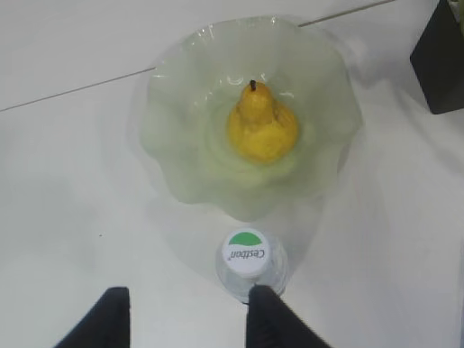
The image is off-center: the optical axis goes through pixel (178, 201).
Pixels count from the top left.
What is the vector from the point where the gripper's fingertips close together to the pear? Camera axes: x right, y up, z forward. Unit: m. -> (0.077, 0.105, 0.305)
